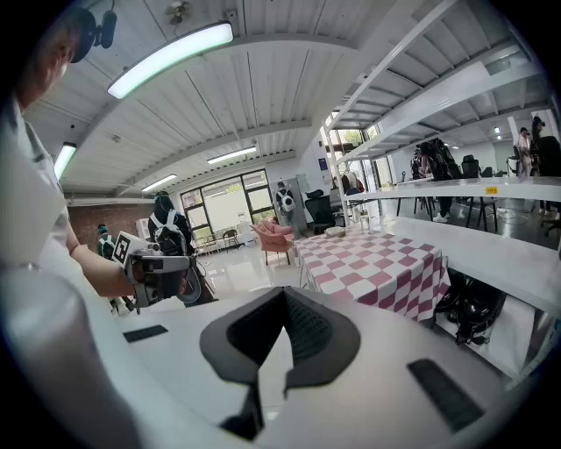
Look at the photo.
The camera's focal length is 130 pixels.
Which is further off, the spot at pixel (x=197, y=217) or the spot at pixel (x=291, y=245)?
spot at pixel (x=197, y=217)
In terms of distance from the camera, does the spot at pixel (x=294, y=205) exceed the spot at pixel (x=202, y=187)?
no
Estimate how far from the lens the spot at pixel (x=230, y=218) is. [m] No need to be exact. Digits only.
4.6
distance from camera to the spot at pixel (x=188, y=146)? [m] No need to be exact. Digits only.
2.3
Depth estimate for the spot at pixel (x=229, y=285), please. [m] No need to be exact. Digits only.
2.3
